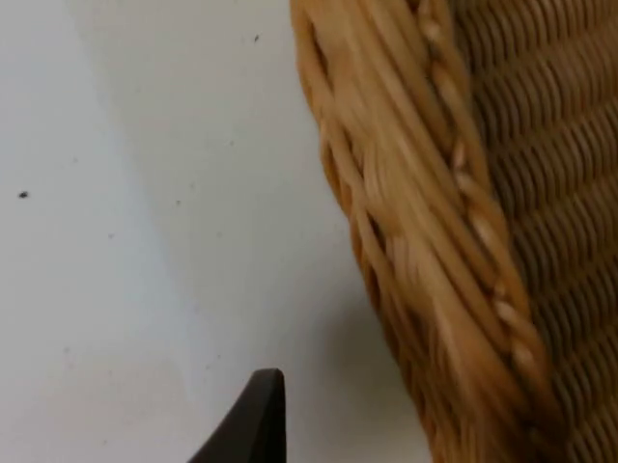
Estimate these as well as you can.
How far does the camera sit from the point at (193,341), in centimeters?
Close to 15.0 centimeters.
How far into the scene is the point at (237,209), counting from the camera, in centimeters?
Roughly 15.9 centimeters.
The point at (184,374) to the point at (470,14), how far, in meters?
Roughly 0.134 meters.
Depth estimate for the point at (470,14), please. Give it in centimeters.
Somewhere near 18.2 centimeters.
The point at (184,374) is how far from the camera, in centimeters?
The point at (184,374) sits about 14.8 centimeters away.
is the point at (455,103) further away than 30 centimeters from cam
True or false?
False.
